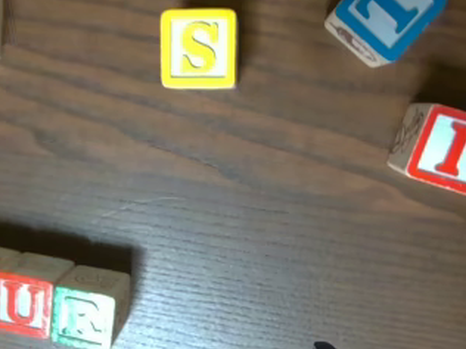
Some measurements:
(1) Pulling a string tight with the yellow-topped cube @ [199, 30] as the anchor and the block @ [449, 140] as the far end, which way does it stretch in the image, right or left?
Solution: right
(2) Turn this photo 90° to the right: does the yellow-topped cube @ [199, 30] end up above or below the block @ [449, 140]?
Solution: above
